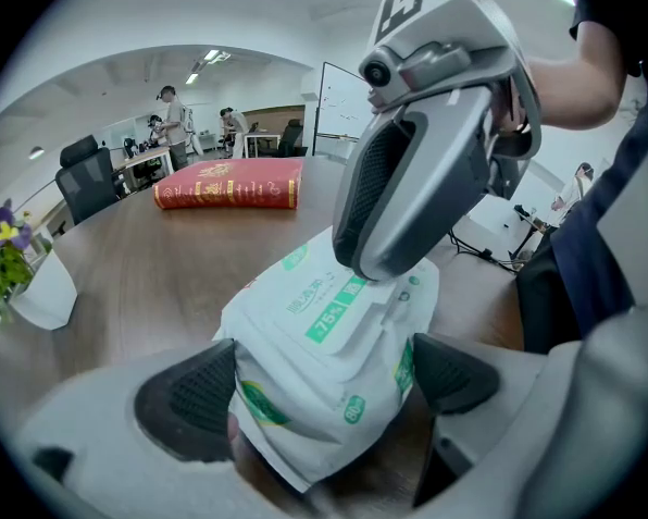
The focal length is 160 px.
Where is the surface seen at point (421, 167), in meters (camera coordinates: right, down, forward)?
(0.043, -0.041, 0.061)

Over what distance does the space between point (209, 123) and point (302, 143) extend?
153.55 inches

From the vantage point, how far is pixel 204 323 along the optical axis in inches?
4.42

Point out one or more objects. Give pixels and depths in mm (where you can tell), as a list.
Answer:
- lid [340, 311]: 93 mm
- wipes pack [298, 415]

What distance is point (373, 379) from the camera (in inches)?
2.90

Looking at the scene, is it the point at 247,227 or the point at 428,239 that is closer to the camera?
the point at 428,239

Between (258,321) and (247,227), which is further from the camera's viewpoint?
(247,227)

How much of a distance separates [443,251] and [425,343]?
0.726 ft

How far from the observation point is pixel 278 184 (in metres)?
0.23

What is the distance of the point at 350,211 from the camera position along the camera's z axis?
0.363 feet

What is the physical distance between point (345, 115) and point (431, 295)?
2669 mm

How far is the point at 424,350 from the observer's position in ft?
0.23

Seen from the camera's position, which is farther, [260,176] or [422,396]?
[260,176]

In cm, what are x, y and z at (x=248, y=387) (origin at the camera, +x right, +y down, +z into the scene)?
(-3.9, 6.7, 6.8)

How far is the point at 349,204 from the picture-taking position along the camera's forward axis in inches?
4.41

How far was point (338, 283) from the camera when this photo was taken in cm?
10.9

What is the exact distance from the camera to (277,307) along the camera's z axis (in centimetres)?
9.8

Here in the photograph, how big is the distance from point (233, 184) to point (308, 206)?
130mm
